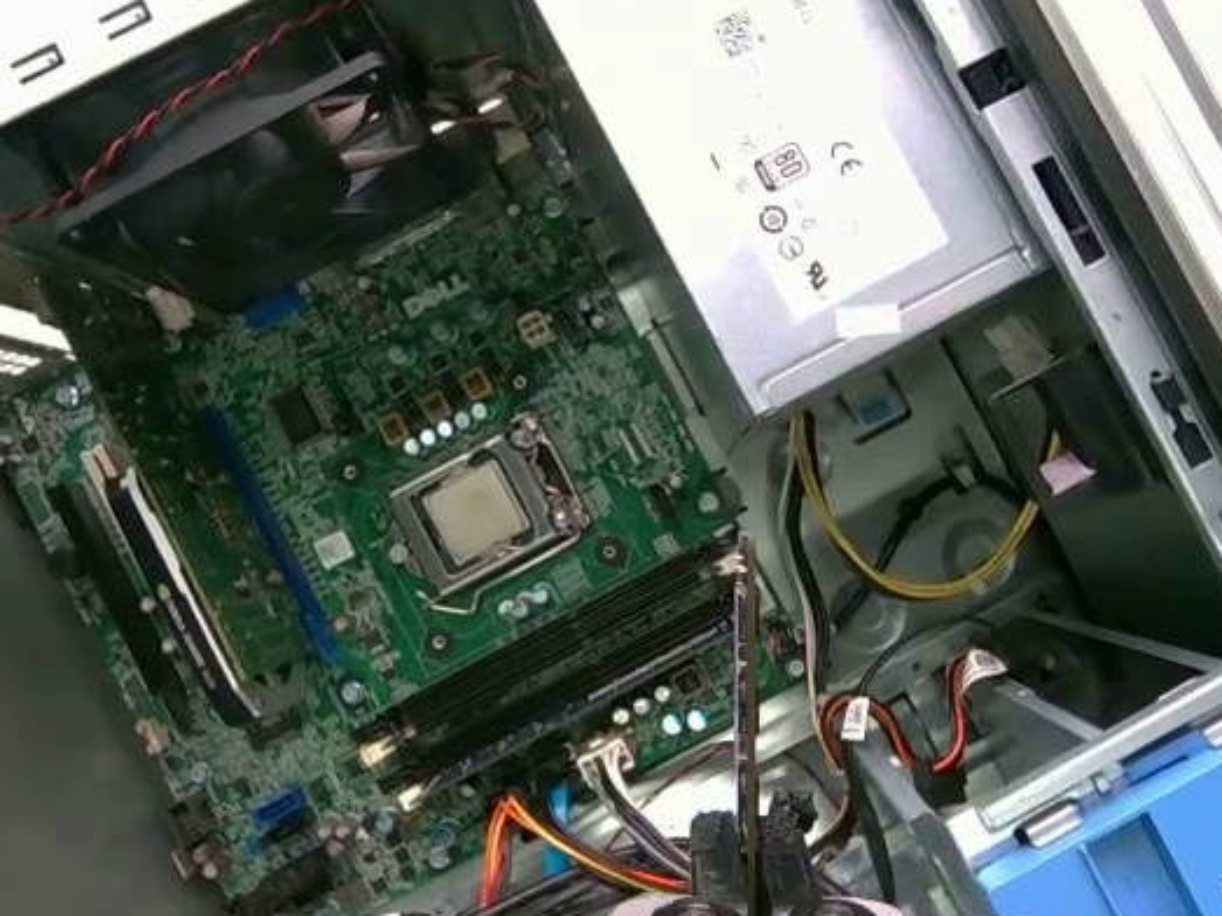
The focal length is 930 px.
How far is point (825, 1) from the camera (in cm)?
22.5
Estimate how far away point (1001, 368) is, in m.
0.34
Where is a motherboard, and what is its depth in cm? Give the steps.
Pixel: (389, 526)
Opposite edges: (104, 648), (673, 397)
Apparent size = sqrt((673 - 104)**2 + (648 - 397)**2) = 622 px
True size ~ 24.2 cm
Distance from the camera = focal length * true size / apparent size = 930 * 24.2 / 622 = 36.2 cm
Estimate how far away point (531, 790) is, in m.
0.34
